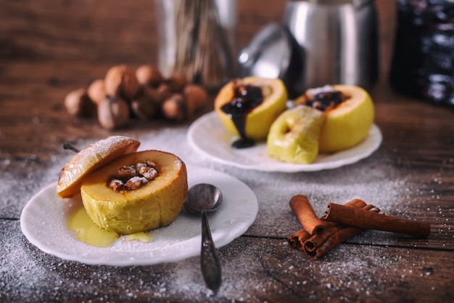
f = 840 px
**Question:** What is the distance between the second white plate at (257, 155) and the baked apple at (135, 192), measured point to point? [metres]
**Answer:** approximately 0.177 meters

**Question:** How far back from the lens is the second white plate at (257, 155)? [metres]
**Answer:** approximately 0.750 meters

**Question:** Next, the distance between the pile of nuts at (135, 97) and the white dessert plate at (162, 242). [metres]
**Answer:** approximately 0.297 meters

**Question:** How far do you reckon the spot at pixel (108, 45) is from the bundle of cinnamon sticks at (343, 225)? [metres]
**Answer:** approximately 0.577 meters

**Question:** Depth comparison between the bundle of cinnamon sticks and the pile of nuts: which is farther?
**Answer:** the pile of nuts

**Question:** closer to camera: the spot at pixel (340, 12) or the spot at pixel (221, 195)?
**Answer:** the spot at pixel (221, 195)

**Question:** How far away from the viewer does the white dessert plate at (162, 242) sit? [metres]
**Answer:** approximately 0.600 meters

